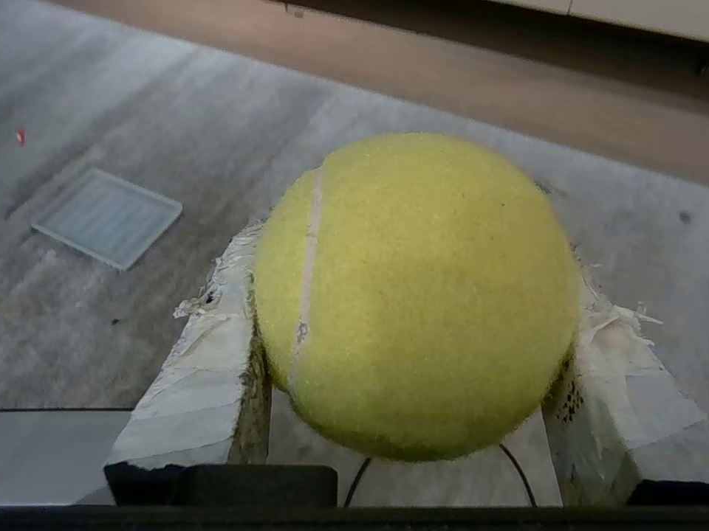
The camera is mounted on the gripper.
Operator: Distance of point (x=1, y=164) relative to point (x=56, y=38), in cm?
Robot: ~47.8 cm
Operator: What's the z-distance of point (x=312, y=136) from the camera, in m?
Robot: ~1.049 m
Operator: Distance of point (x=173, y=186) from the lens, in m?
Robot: ~0.996 m
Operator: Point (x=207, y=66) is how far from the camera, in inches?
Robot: ~47.5 in
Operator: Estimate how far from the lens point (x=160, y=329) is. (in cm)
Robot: ~81.9 cm
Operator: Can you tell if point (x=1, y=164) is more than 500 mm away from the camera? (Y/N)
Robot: Y
